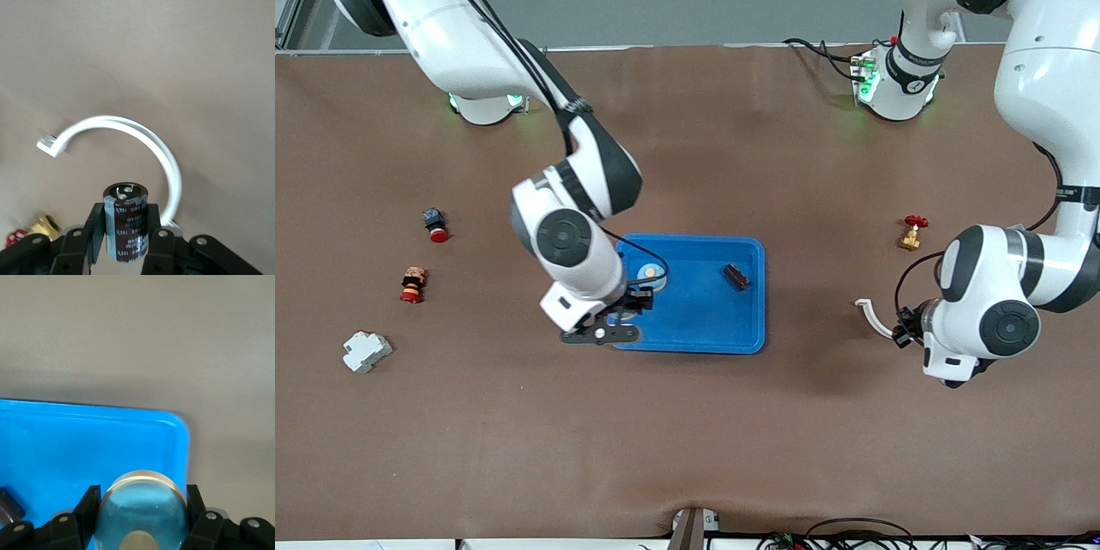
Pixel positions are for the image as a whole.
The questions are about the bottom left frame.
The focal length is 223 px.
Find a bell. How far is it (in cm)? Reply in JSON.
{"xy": [142, 510], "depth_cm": 12.1}
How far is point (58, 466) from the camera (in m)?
0.34
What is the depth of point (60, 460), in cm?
33.7
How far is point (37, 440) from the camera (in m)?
0.33
